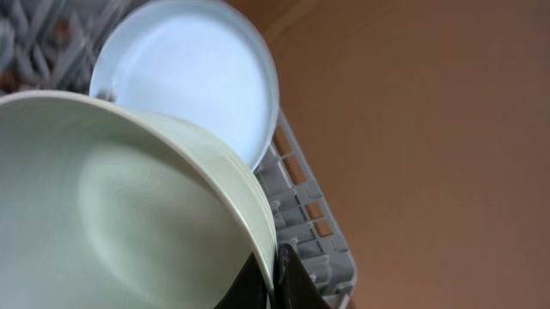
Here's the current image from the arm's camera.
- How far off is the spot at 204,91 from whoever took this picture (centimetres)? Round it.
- 26 cm
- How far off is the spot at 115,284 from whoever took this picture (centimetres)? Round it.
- 14 cm
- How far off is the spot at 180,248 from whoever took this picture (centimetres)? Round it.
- 14 cm
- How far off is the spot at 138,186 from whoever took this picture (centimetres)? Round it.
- 14 cm
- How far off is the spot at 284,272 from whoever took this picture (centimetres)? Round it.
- 7 cm
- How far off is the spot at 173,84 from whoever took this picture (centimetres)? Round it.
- 27 cm
